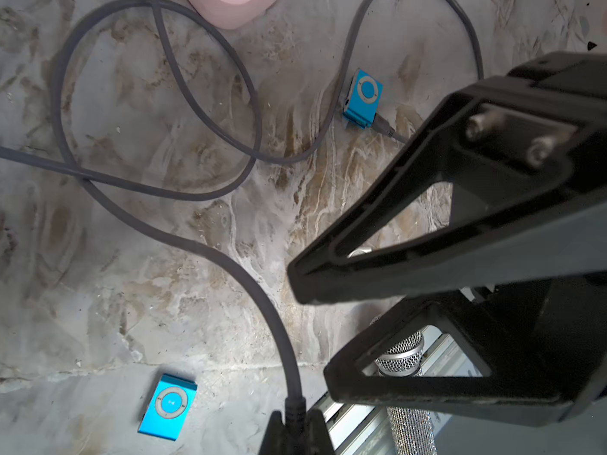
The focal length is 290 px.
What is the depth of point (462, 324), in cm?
12.4
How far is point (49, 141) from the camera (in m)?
0.186
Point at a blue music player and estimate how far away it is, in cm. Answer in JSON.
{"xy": [175, 392], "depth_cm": 21.4}
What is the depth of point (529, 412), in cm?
9.8
